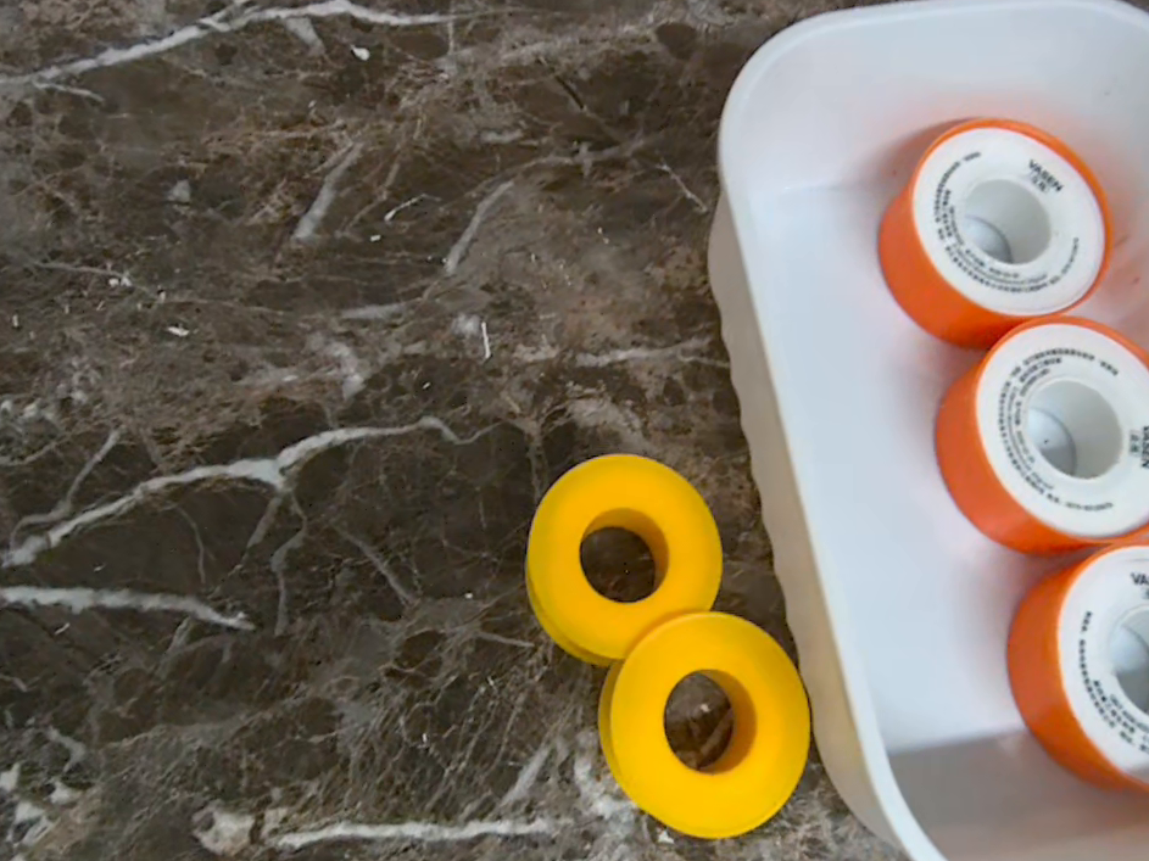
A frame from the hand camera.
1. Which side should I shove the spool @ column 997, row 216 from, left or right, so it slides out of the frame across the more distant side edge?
Right
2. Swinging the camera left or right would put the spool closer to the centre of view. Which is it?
Right
